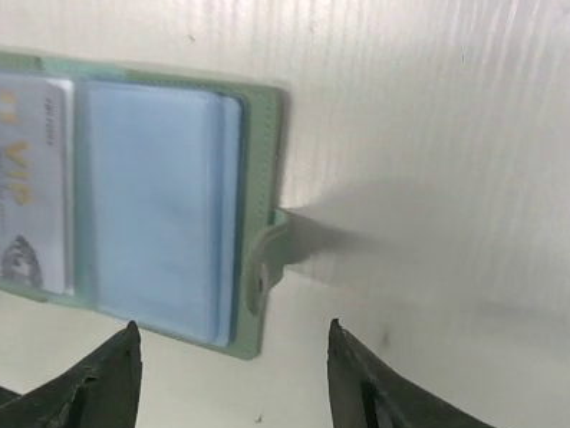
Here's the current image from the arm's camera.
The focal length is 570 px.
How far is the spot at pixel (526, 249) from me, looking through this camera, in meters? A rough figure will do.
0.17
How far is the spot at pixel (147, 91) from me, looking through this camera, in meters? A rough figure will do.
0.20
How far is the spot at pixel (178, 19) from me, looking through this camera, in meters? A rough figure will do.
0.19
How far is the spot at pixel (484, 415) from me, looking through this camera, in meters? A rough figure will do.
0.18
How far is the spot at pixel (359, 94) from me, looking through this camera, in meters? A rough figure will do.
0.18
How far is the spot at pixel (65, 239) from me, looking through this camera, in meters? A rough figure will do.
0.23
